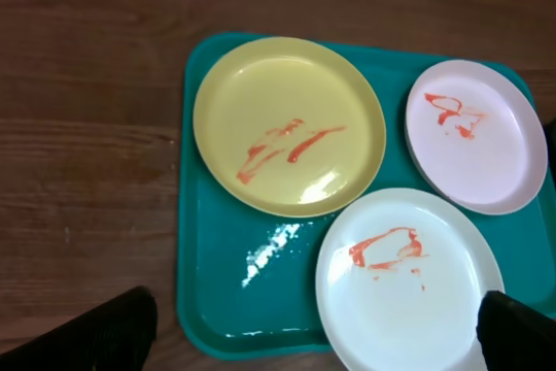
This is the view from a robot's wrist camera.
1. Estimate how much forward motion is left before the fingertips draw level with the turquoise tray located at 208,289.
5.6 inches along the approach axis.
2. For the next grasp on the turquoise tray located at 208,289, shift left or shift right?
Hmm, left.
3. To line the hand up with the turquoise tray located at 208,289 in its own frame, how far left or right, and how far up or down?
Move the gripper 3.6 inches to the left and 5.1 inches down.
